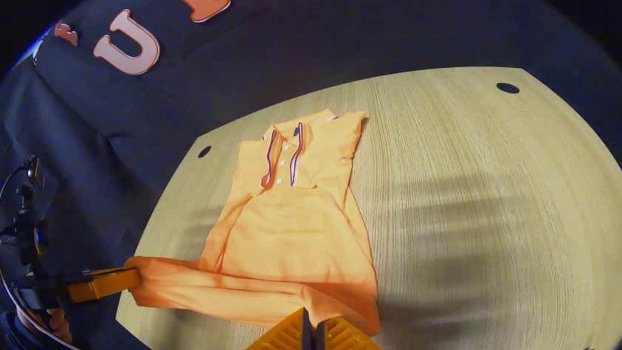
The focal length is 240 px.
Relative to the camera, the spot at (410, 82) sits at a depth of 494 millimeters.
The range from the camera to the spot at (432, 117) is 370 millimeters.
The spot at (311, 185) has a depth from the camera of 347 millimeters.
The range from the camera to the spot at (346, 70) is 571 millimeters.
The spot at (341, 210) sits 295 millimeters from the camera.
